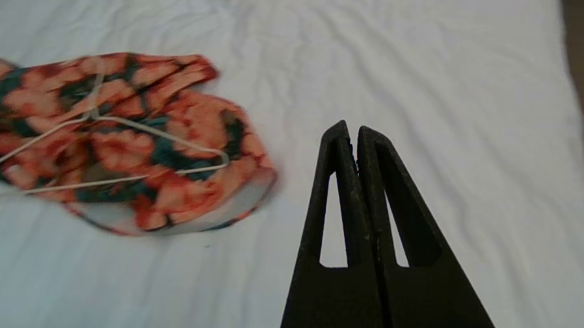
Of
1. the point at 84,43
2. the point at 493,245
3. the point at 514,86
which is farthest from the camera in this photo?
the point at 84,43

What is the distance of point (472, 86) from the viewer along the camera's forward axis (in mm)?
635

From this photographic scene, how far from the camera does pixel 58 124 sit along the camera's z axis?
0.653m

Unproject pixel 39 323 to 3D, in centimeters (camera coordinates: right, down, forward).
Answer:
(-30.9, 19.6, 53.7)

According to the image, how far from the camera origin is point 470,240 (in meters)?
0.517

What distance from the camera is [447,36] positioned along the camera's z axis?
2.282 ft

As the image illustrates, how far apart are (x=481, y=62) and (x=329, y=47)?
25.4 cm

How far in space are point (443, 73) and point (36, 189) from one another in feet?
2.094

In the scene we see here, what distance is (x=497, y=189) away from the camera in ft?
1.791

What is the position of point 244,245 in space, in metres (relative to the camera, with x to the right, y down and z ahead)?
(-0.062, 0.106, 0.558)

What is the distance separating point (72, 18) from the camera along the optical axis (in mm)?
827

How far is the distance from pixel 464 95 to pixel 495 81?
0.197ft

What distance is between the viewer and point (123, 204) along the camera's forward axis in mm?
594

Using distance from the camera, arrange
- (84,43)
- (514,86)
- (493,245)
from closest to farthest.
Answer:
1. (493,245)
2. (514,86)
3. (84,43)

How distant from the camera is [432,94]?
63.6 cm

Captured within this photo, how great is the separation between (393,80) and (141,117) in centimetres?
39.7

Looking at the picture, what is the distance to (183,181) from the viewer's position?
23.18 inches

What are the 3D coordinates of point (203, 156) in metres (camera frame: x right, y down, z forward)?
(-0.126, -0.011, 0.612)

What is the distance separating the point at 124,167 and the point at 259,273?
0.832 feet

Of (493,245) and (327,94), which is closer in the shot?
(493,245)

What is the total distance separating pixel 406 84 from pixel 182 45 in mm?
400

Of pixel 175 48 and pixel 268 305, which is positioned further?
pixel 175 48

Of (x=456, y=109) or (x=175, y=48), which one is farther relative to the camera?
(x=175, y=48)
